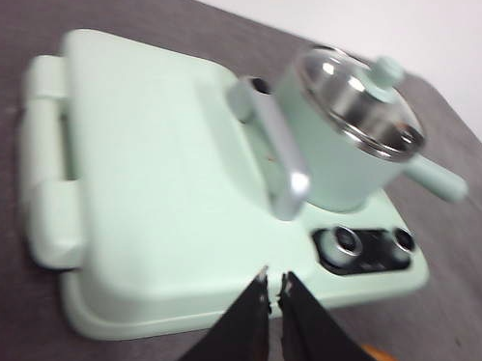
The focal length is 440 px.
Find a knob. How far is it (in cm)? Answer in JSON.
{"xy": [340, 243], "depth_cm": 38.3}
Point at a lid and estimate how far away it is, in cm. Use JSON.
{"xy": [355, 95], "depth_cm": 41.4}
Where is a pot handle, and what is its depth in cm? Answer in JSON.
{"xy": [447, 185], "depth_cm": 48.2}
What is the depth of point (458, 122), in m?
1.030
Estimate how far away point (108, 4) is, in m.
0.584
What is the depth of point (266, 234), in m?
0.321
